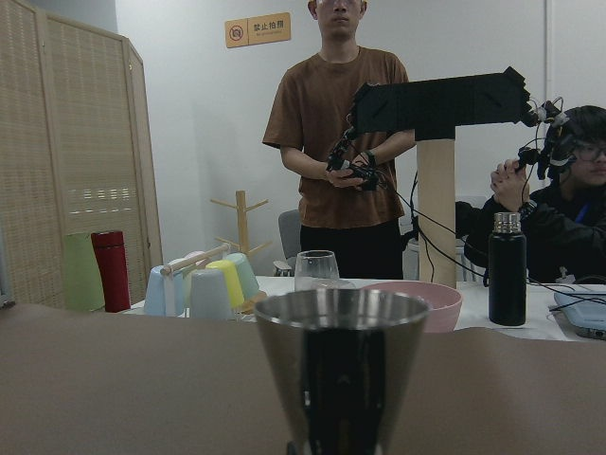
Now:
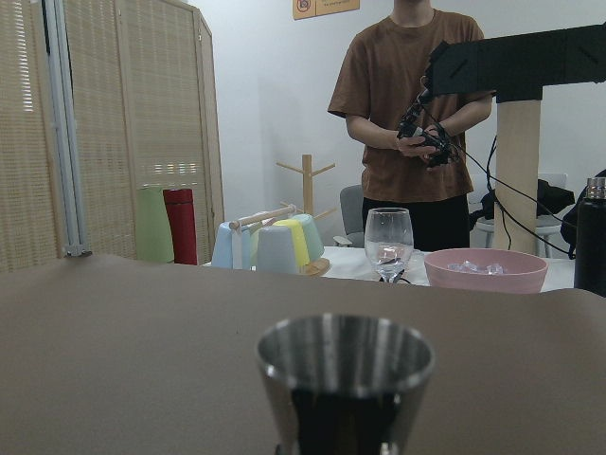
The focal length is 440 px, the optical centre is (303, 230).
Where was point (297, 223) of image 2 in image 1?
[231, 264]
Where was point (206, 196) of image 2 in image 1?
[141, 226]
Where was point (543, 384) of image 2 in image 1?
[446, 429]
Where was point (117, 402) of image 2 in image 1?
out of view
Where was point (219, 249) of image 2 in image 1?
[151, 294]
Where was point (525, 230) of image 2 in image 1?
[447, 258]
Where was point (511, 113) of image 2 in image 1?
[429, 150]
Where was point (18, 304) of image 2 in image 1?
out of view
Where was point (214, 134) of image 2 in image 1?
[148, 162]
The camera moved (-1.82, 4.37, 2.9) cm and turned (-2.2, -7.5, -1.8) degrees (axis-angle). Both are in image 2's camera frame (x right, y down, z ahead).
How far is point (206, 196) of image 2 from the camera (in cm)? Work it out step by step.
In image 1: (141, 226)
Lens distortion: small
Corrected for the turn = (141, 226) rotated by (2.2, 7.5, 1.8) degrees = (204, 206)
Disparity in y = 206 - 196 = 10 px
Pixels from centre = 206 - 230 = -24 px
Depth = (focal length * move down - pixels from centre * move ahead) / disparity = (440 * 4.37 - (-24) * 2.9) / 10 = (1922.8 - (-69.6)) / 10 = 1992.4 / 10 = 199.2 cm
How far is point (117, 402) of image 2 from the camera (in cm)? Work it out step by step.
In image 1: out of view, so can't triangulate
Estimated depth ≈ 33.4 cm
